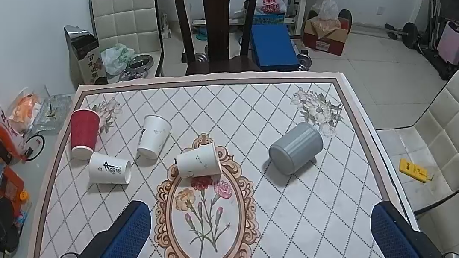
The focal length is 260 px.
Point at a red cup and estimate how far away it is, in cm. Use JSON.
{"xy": [83, 119], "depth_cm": 55.3}
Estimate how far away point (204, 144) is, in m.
0.63
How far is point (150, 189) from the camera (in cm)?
53.3
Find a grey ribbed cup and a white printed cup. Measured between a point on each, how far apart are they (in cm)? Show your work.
Grey ribbed cup: pixel (301, 142), depth: about 55.6 cm
White printed cup: pixel (199, 162), depth: about 52.7 cm
Difference across the image: about 21.5 cm
Depth difference = 55.6 - 52.7 = 2.9 cm
Straight-line distance = sqrt(difference across the image^2 + depth difference^2) = sqrt(21.5^2 + 2.9^2) = 21.7 cm
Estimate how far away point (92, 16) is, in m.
1.18
